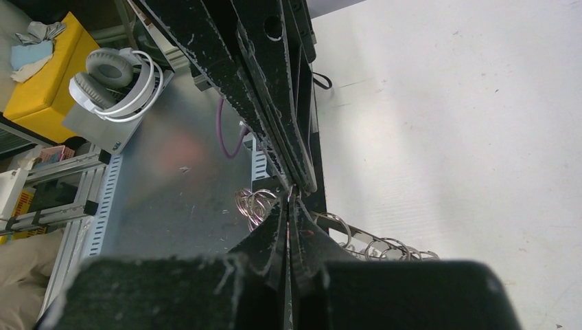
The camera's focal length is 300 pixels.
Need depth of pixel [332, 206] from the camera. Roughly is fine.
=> 45cm
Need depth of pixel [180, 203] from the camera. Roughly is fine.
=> 55cm
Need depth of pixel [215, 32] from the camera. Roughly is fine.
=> 12cm
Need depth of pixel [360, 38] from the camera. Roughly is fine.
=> 57cm
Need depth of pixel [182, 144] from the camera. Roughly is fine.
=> 62cm
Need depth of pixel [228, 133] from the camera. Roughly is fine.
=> 58cm
